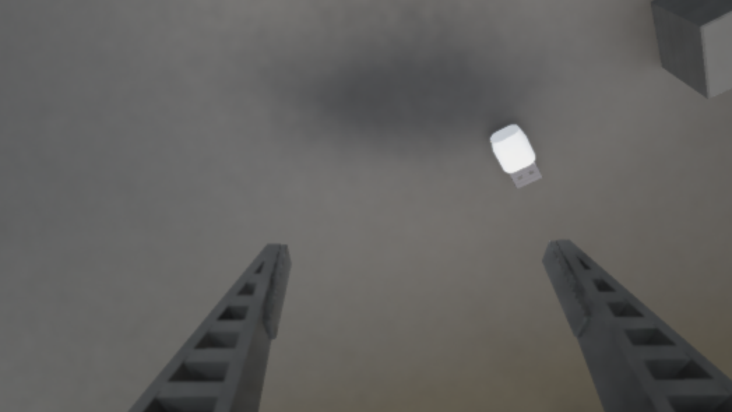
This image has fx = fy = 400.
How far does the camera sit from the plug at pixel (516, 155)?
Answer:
168 millimetres.
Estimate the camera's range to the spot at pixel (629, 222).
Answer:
207 millimetres.
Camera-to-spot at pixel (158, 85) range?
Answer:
156 millimetres.
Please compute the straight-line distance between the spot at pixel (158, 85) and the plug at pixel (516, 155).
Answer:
149 millimetres.
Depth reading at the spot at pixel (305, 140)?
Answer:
173 millimetres.
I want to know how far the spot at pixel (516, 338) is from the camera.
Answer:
283 millimetres.
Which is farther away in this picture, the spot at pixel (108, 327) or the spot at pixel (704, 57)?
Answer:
The spot at pixel (108, 327).
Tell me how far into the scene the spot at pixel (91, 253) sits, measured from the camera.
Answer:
221 millimetres.
